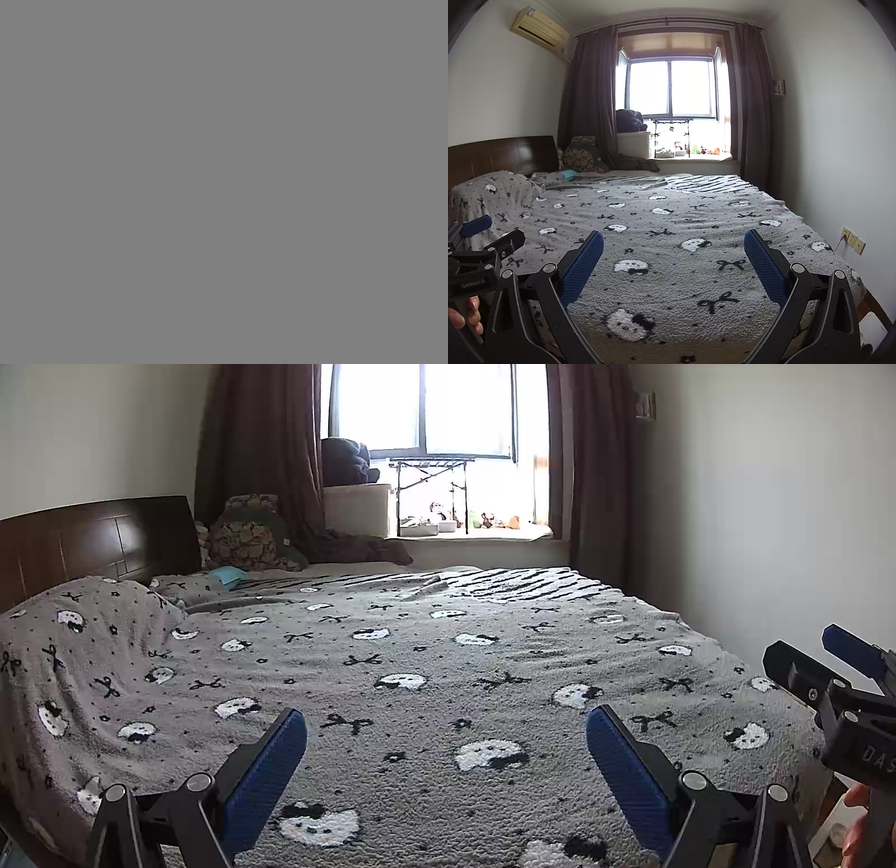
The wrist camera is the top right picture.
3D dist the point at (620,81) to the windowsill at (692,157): 1.60 metres
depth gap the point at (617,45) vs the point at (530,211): 0.90 metres
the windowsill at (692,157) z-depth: 2.07 metres
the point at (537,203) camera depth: 0.85 metres
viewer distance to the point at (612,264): 0.43 metres
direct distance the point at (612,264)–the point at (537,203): 0.81 metres
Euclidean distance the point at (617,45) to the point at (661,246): 2.36 metres
